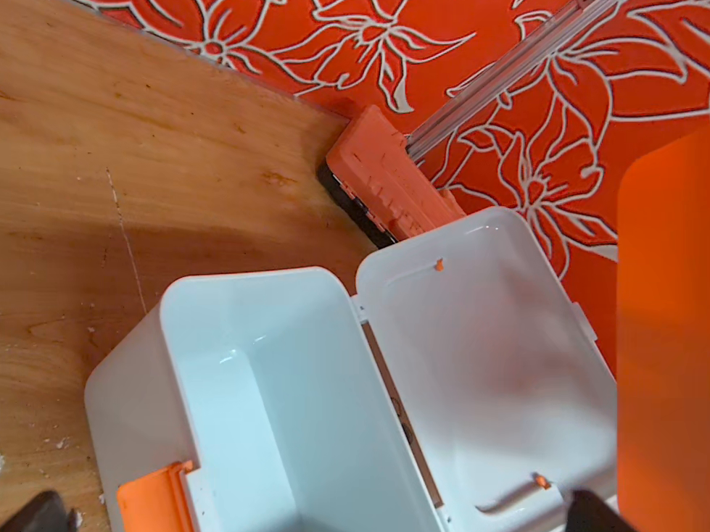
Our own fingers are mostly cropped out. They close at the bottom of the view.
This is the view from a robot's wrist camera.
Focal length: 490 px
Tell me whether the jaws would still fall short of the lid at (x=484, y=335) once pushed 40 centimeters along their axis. no
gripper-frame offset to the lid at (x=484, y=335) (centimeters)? right: 13.1 centimeters / down: 15.3 centimeters / forward: 25.4 centimeters
